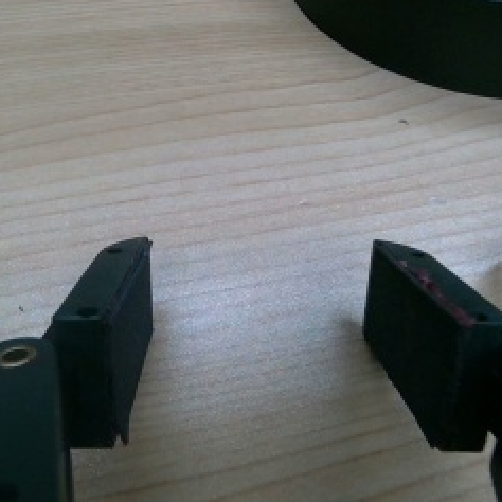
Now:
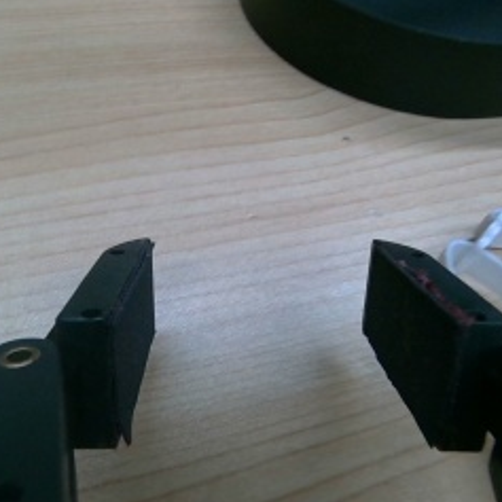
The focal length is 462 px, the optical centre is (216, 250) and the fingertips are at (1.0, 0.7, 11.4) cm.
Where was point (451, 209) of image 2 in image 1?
out of view
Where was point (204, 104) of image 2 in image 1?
[250, 86]
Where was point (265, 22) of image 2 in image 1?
[312, 0]
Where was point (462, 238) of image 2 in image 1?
out of view
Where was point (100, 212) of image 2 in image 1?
[142, 198]
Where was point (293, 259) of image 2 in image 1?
[348, 249]
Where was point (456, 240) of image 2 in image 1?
out of view
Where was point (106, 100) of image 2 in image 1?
[148, 83]
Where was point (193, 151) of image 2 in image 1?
[239, 134]
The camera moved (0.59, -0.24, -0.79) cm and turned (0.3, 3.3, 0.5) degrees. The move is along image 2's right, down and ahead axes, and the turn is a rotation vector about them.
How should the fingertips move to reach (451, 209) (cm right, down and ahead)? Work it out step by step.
Match in image 1: out of view, so can't triangulate
Depth by eye ~ 14.1 cm
Right of the camera = (x - centre x) * depth / focal length = (451 - 216) * 14.1 / 462 = 7.2 cm
Down from the camera = (y - centre y) * depth / focal length = (209 - 250) * 14.1 / 462 = -1.3 cm
From the fingertips = (right, down, depth) - fingertips = (7.2, -1.3, 14.1) - (1.0, 0.7, 11.4) = (6.2, -2.0, 2.7) cm
Would the fingertips close on that exact spot? no
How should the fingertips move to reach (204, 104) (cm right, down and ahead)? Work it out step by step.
Match in image 1: (250, 86)
Lens distortion: small
Corrected for the turn = (250, 86) rotated by (-0.3, -3.3, -0.5) degrees = (222, 89)
Parallax in x = 222 - 204 = 18 px
Pixels from centre = 222 - 216 = 6 px
Depth = (focal length * move right - pixels from centre * move ahead) / parallax = (462 * 0.59 - 6 * (-0.79)) / 18 = (272.58 - (-4.74)) / 18 = 277.32 / 18 = 15.4 cm
Right of the camera = (x - centre x) * depth / focal length = (204 - 216) * 15.4 / 462 = -0.4 cm
Down from the camera = (y - centre y) * depth / focal length = (104 - 250) * 15.4 / 462 = -4.9 cm
From the fingertips = (right, down, depth) - fingertips = (-0.4, -4.9, 15.4) - (1.0, 0.7, 11.4) = (-1.4, -5.6, 4.0) cm
Would the fingertips close on that exact spot? no
